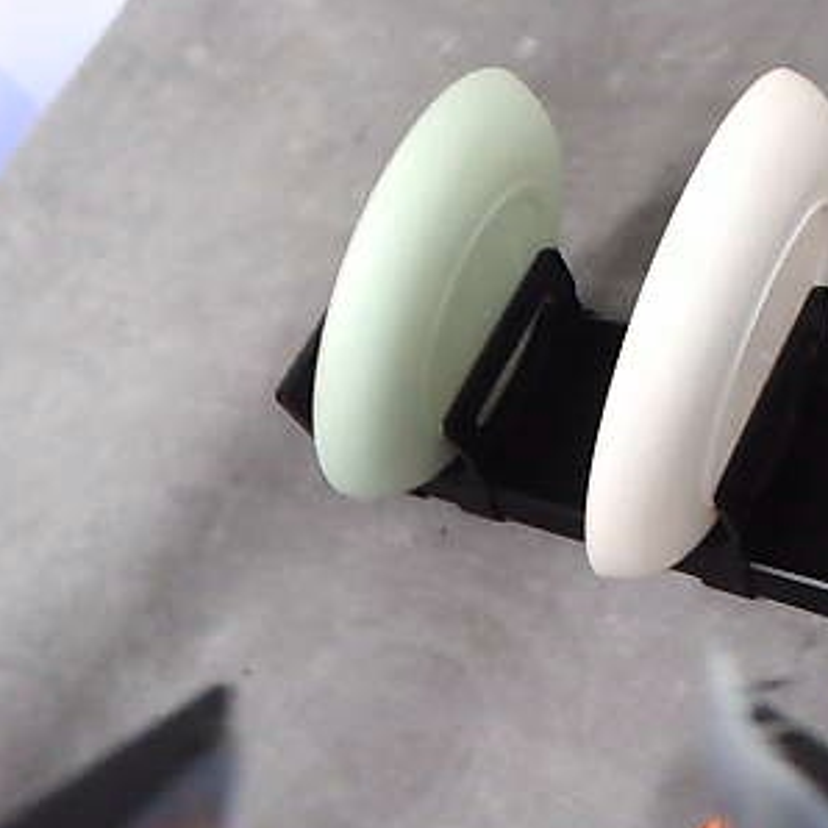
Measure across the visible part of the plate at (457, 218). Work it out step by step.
Actual size ~ 18.2 cm
Opposite edges: (334, 484), (527, 87)
Apparent size = sqrt((527 - 334)**2 + (484 - 87)**2) = 441 px
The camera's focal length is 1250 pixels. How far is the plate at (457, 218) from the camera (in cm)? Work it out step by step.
Depth = focal length * actual size / apparent size = 1250 * 18.2 / 441 = 51.6 cm
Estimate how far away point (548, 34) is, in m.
0.783
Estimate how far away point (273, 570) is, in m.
0.650
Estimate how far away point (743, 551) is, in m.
0.515
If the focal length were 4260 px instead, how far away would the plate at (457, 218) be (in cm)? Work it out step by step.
Depth = focal length * actual size / apparent size = 4260 * 18.2 / 441 = 175.8 cm
